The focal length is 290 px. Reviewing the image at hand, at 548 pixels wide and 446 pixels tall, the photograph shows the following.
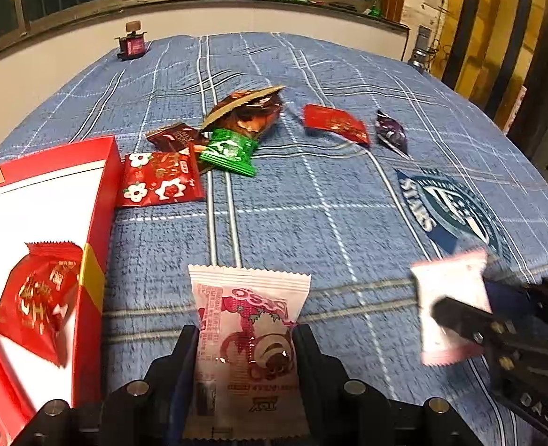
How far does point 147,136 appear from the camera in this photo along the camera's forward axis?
246mm

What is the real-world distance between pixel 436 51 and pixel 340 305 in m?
1.784

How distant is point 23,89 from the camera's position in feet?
3.315

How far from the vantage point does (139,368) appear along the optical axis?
12.2 cm

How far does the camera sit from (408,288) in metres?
0.178

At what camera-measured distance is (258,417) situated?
0.092 metres

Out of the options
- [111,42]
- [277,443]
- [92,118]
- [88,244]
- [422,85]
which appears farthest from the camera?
[111,42]

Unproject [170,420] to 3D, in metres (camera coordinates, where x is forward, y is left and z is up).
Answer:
(0.059, 0.026, -0.051)

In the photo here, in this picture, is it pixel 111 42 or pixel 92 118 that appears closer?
pixel 92 118

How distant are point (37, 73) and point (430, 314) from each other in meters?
1.781

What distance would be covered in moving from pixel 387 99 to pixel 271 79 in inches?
6.61

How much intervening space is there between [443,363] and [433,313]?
0.033m

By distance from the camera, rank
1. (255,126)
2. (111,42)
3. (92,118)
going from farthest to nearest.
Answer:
(111,42)
(92,118)
(255,126)

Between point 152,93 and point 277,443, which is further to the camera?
point 152,93

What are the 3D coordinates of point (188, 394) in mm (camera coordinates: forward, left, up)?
(84, 29, -58)

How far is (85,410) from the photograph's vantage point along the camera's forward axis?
5.8 cm

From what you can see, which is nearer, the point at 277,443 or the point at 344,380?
the point at 344,380

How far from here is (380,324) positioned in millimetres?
157

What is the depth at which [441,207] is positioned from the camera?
0.247 metres

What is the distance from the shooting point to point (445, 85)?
1.960 feet

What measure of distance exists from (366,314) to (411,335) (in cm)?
3.3

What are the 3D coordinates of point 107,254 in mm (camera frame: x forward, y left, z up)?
(167, 109, -18)

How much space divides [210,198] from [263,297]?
0.114 metres
